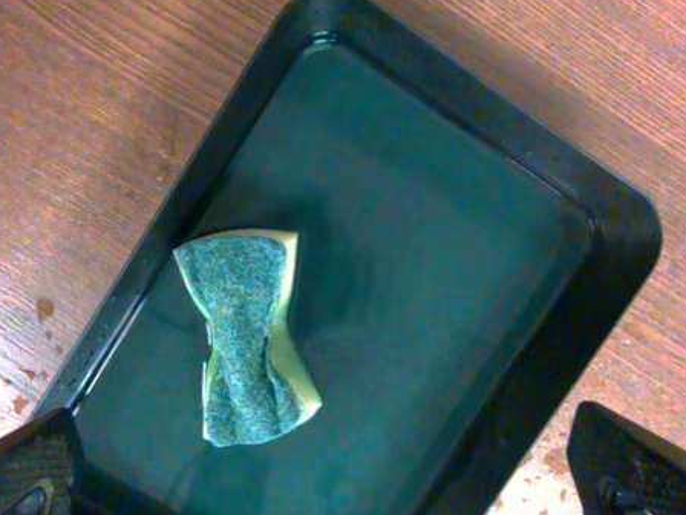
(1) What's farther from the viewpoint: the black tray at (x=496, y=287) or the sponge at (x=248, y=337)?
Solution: the black tray
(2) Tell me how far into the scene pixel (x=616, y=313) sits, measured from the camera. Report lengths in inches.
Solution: 8.4in
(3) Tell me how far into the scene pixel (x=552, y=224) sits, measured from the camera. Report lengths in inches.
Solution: 9.8in
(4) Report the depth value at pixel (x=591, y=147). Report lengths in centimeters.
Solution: 25.1cm
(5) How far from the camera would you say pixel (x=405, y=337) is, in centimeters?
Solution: 24.9cm
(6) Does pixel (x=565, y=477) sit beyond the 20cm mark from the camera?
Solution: yes
